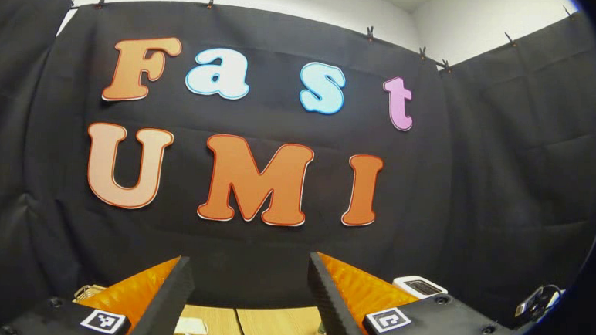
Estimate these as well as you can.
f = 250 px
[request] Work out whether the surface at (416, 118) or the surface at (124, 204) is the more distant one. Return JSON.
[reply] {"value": "surface at (416, 118)"}
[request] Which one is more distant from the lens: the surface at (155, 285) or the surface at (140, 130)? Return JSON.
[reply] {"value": "surface at (140, 130)"}
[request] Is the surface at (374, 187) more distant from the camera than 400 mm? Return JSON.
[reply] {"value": true}
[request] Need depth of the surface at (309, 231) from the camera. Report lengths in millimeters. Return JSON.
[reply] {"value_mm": 813}
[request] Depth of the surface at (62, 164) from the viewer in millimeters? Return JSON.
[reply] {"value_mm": 566}
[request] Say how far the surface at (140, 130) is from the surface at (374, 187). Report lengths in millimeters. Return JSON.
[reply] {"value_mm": 869}
